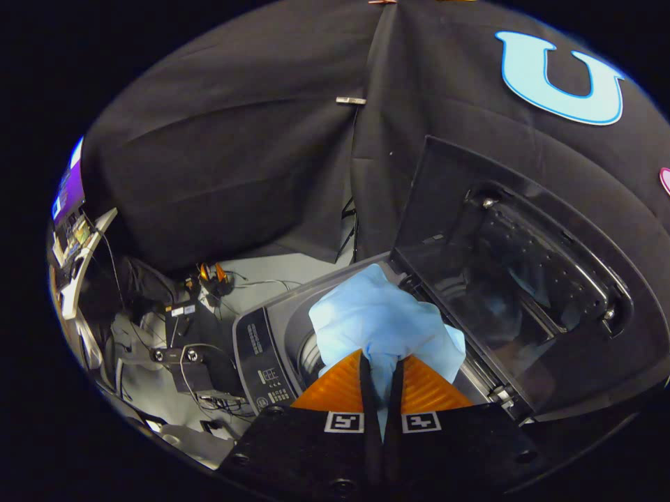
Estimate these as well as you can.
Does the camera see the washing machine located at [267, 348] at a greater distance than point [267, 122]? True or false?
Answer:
false
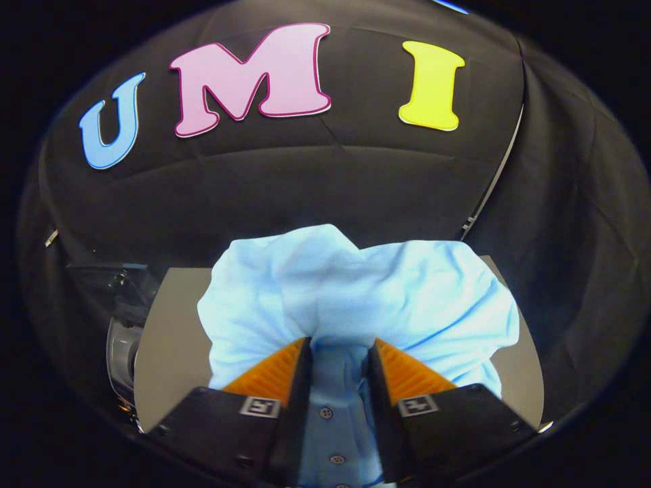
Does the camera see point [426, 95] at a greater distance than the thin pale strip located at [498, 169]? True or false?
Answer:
false
